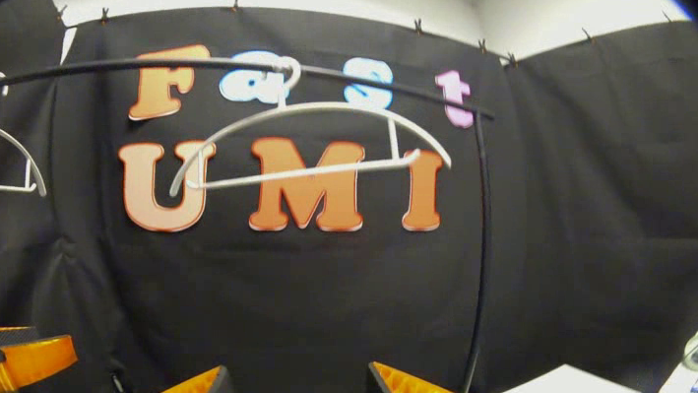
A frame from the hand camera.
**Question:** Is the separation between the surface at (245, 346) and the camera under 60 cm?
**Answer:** no

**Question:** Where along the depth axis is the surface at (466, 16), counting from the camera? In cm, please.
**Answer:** About 236.2 cm.

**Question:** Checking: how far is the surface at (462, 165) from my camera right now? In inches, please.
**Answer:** Close to 51.7 in.

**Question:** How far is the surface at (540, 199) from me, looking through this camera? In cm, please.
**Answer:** Depth: 133.5 cm.

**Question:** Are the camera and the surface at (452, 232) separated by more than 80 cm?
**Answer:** yes

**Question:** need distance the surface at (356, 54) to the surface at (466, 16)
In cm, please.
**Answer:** Estimated: 203.1 cm.

